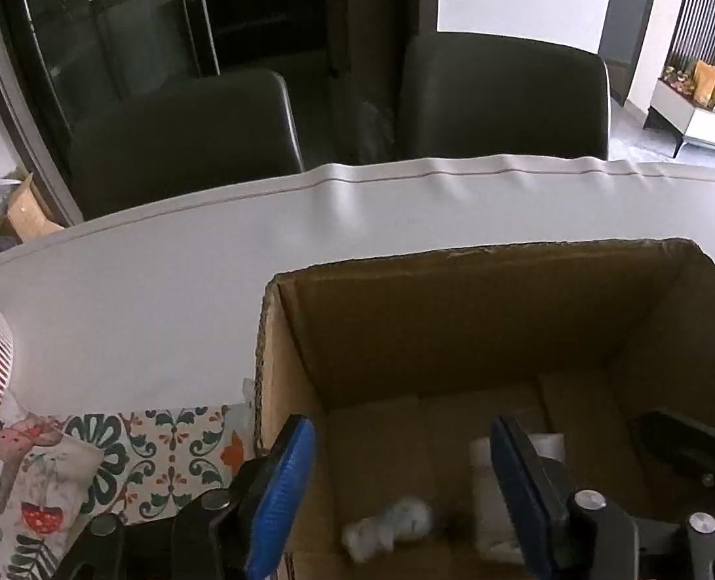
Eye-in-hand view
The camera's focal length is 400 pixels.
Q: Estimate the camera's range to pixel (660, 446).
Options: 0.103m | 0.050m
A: 0.103m
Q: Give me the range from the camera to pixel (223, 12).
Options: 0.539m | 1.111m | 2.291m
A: 2.291m
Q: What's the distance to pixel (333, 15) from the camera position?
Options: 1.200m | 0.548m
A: 1.200m
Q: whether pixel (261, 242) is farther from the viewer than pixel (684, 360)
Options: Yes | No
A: Yes
